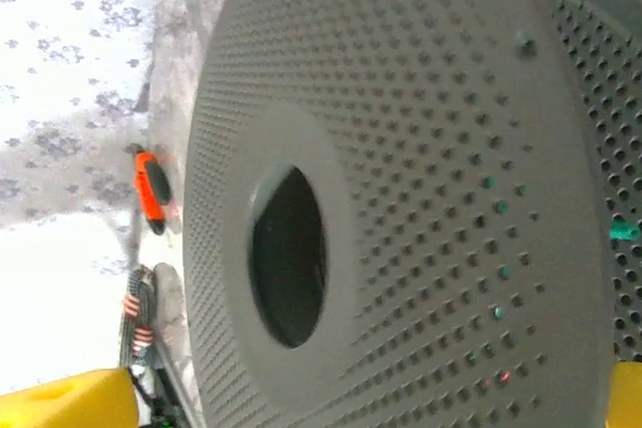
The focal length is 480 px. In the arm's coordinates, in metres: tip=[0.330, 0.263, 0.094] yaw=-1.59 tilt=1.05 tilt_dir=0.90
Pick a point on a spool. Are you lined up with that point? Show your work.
Spool: pixel (463, 220)
Spot straight below the gripper: (390, 386)
Offset right in the image: about 0.022 m
Offset up in the image: about 0.031 m
Image right, in the arm's axes = (cos(yaw), sin(yaw)) = (cos(-1.59), sin(-1.59)) = (-0.019, -1.000)
Image up, in the arm's axes = (-sin(yaw), cos(yaw)) = (1.000, -0.019)
Move = offset right * image right + offset up * image up = 0.022 * (-0.019, -1.000) + 0.031 * (1.000, -0.019) = (0.031, -0.023) m
Target = tip + move = (0.330, 0.263) + (0.031, -0.023) = (0.361, 0.240) m
Length of the move = sqrt(0.031^2 + (-0.023)^2) = 0.039 m
Lined up (within 0.02 m)? 0.039 >= 0.02, so no
